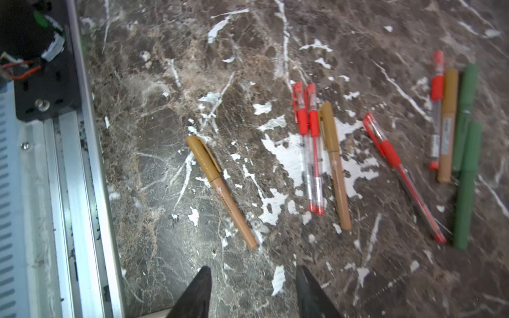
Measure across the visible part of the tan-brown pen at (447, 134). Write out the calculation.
True size ≈ 13.8 cm
Edges: (444, 182), (452, 68)
Apparent size = √((452 - 444)² + (182 - 68)²) = 114 px
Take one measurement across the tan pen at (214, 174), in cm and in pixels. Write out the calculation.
True size ≈ 13.6 cm
Edges: (192, 136), (255, 247)
Apparent size = √((255 - 192)² + (247 - 136)²) = 128 px
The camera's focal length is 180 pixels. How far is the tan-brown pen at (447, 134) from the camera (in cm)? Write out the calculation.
Distance from the camera = focal length × true size / apparent size = 180 × 13.8 / 114 = 21.8 cm
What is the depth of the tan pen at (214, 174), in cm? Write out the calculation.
Distance from the camera = focal length × true size / apparent size = 180 × 13.6 / 128 = 19.1 cm
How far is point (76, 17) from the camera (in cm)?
26.0
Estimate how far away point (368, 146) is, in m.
0.218
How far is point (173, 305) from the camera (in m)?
0.185
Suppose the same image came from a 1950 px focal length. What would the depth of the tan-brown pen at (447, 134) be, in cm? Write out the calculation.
Distance from the camera = focal length × true size / apparent size = 1950 × 13.8 / 114 = 236.1 cm
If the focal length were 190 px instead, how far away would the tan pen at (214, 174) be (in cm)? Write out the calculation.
Distance from the camera = focal length × true size / apparent size = 190 × 13.6 / 128 = 20.2 cm
